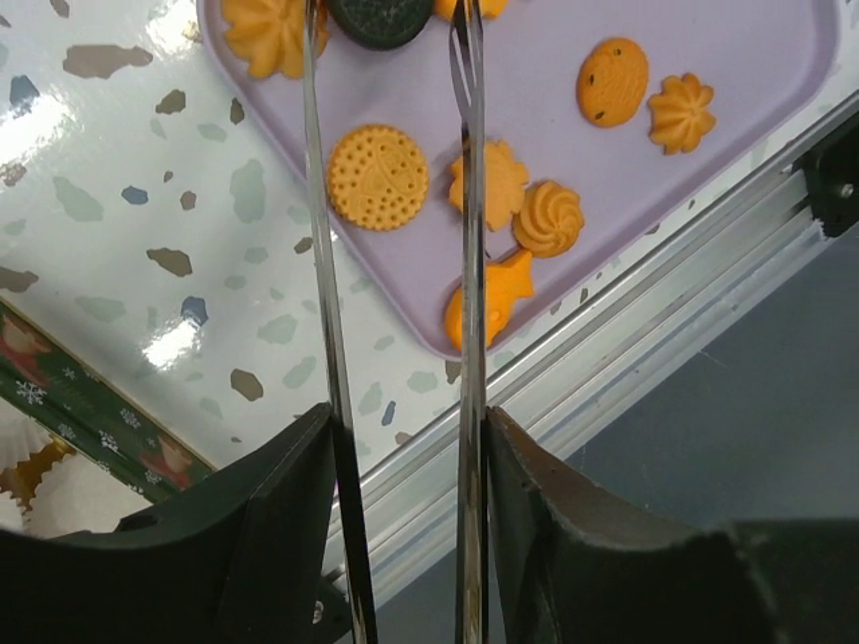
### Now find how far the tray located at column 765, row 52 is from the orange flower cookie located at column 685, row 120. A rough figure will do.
The distance separating the orange flower cookie located at column 685, row 120 and the tray located at column 765, row 52 is roughly 3 in.

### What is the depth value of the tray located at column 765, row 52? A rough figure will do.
The image puts the tray located at column 765, row 52 at a depth of 12 in.

